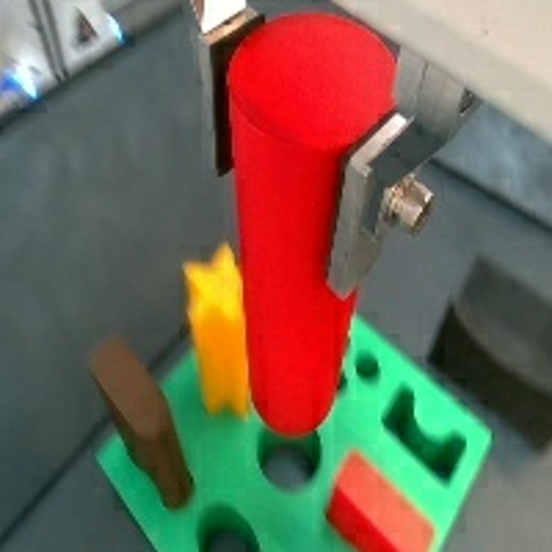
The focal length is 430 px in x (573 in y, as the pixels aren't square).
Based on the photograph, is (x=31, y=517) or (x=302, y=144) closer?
(x=302, y=144)

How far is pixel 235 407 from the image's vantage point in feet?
1.162

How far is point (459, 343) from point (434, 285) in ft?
0.327

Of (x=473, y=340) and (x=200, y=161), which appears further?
(x=200, y=161)

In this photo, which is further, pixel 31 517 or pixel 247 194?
pixel 31 517

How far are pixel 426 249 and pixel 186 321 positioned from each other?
0.291 m

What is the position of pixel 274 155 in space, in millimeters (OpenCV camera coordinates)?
(0, -24, 118)

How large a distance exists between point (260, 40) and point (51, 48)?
52.5 cm

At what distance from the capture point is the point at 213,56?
13.0cm

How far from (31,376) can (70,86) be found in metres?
0.202

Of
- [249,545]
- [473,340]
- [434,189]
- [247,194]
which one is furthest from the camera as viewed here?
[434,189]

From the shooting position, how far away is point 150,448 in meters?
0.255

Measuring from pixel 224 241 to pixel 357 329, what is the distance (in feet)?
0.559

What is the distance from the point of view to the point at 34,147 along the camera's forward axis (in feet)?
1.233

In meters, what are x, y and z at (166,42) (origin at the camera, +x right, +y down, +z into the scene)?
(-0.115, -0.185, 0.456)

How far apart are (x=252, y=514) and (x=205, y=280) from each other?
138 mm

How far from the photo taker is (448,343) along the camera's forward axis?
41.8 cm

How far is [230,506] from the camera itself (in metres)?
0.324

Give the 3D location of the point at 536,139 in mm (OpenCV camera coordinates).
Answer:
(322, -127, 547)

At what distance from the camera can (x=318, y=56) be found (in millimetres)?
130

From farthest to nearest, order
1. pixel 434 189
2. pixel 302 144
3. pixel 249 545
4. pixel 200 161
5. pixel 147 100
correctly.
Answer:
pixel 434 189 > pixel 200 161 > pixel 147 100 > pixel 249 545 > pixel 302 144

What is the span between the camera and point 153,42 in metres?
0.447

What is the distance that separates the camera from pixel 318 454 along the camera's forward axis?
0.363 m
